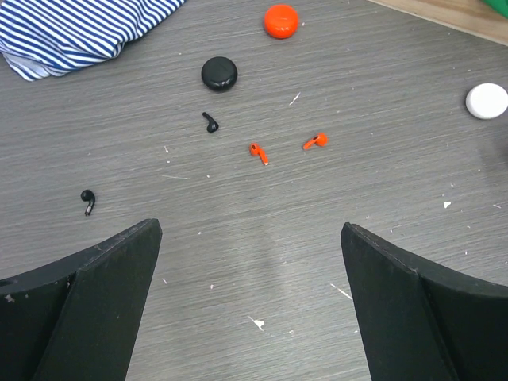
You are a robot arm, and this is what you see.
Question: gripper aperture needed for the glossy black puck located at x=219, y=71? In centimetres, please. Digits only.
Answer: 4.7

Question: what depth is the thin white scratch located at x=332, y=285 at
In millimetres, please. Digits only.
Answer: 370

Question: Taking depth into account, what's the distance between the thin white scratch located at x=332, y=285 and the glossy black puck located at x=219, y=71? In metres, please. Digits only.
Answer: 0.307

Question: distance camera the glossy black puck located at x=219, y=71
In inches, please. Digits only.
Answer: 16.2

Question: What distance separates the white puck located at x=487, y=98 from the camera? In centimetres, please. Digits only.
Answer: 41.2

